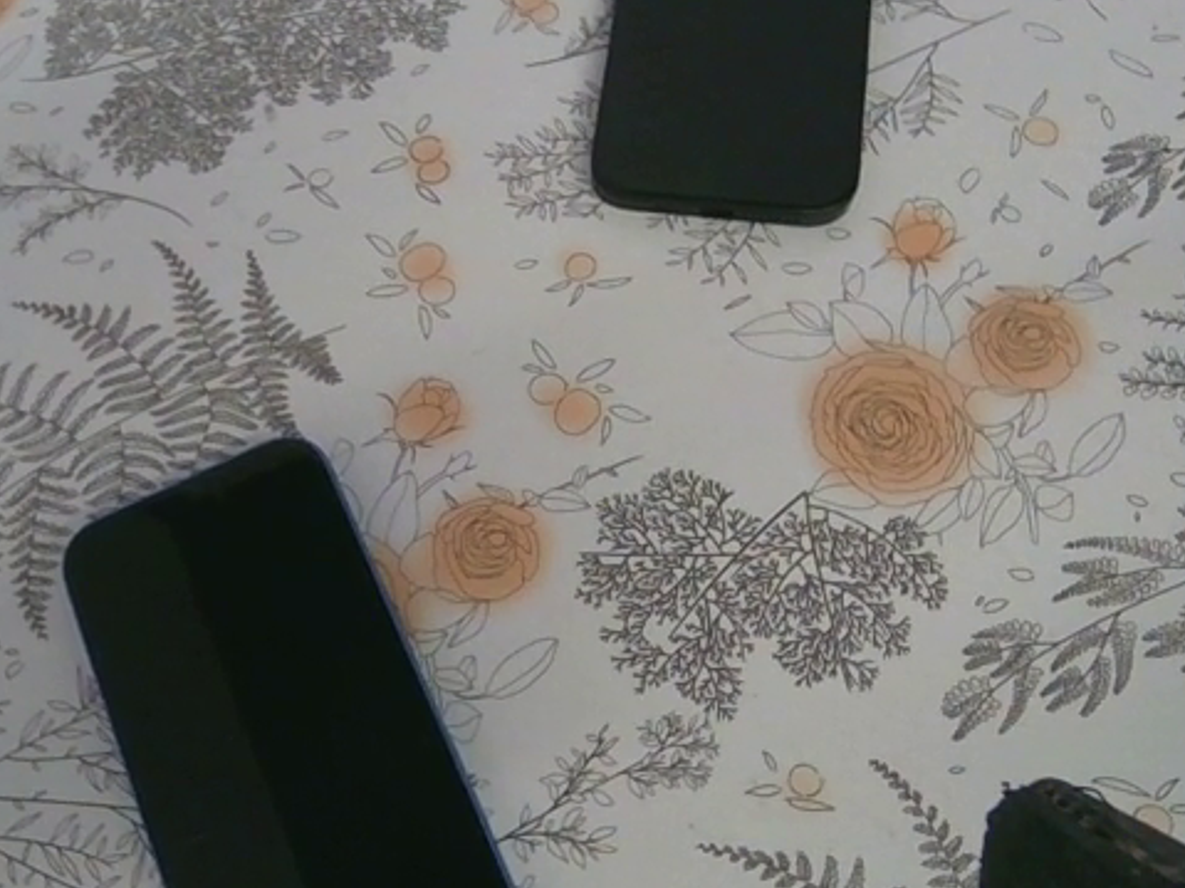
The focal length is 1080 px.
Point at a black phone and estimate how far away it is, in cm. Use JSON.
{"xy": [738, 30], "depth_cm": 30.2}
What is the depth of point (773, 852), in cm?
23.4
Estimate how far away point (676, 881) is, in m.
0.234
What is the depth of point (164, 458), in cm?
28.1
